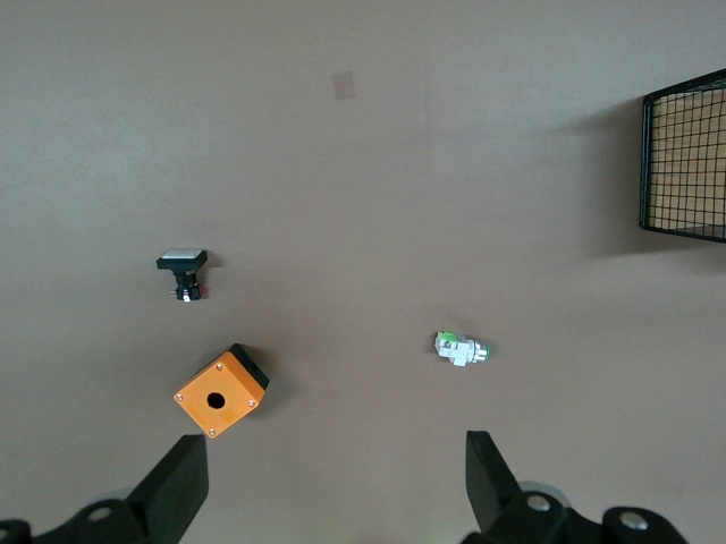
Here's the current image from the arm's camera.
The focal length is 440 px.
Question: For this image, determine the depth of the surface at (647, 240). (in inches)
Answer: ~21.3in.

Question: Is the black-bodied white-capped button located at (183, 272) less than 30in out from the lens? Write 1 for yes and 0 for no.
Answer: 1

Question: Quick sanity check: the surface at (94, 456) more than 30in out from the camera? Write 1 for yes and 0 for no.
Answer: 0

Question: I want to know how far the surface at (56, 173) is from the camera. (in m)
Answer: ~0.523m.

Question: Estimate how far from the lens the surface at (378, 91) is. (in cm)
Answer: ~50.2cm.

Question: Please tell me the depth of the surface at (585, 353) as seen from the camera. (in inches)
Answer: ~22.6in.

